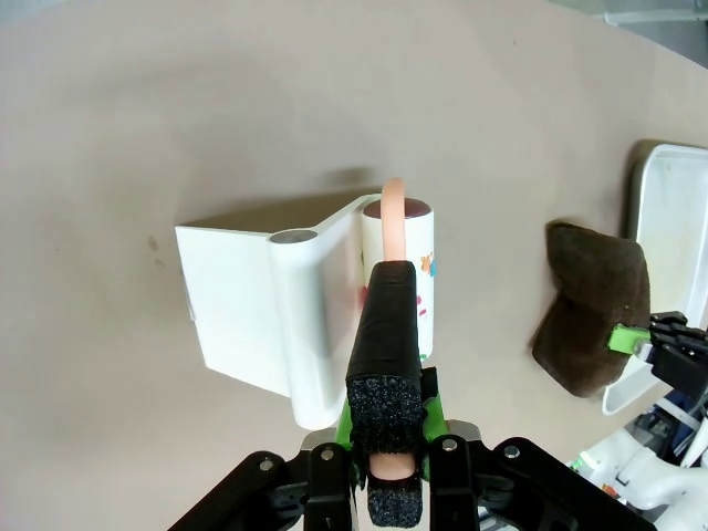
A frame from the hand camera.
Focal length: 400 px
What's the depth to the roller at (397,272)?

Roughly 16.5 centimeters

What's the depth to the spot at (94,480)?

Roughly 26.9 centimeters

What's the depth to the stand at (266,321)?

Roughly 21.7 centimeters

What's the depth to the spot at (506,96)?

Roughly 28.5 centimeters

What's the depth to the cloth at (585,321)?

Roughly 33.0 centimeters

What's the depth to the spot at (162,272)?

Roughly 24.2 centimeters

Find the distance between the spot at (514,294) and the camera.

Roughly 35.1 centimeters

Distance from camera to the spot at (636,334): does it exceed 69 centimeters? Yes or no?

No

